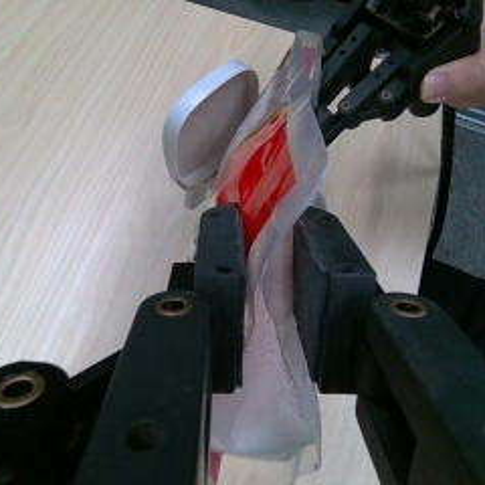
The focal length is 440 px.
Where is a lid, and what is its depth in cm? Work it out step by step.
Location: (211, 108)
Opposite edges: (174, 179), (236, 60)
Apparent span = sqrt((236 - 174)**2 + (179 - 60)**2) = 134 px
Physical span ~ 7.7 cm
Distance from the camera = focal length * physical span / apparent span = 440 * 7.7 / 134 = 25.3 cm
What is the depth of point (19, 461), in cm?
5.0
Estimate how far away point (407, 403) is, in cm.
6.3
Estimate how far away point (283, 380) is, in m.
0.11
